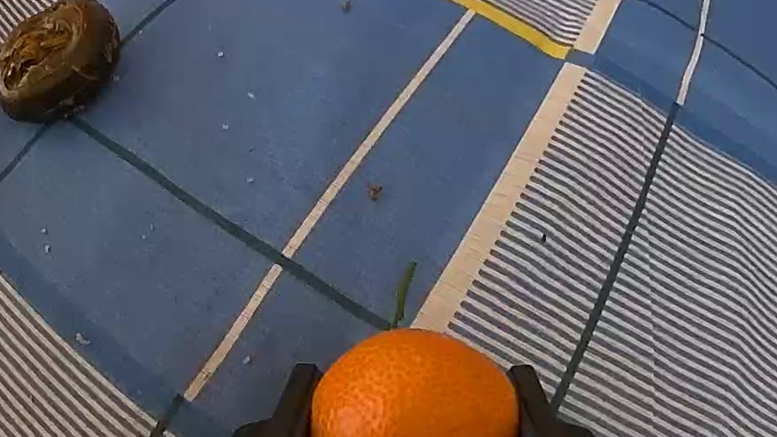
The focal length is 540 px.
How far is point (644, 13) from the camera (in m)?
0.183
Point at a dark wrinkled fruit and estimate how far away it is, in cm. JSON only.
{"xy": [60, 55], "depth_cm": 13.1}
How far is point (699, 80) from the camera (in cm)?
17.2
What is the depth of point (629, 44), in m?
0.175
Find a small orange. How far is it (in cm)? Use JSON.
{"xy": [411, 412], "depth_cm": 9.4}
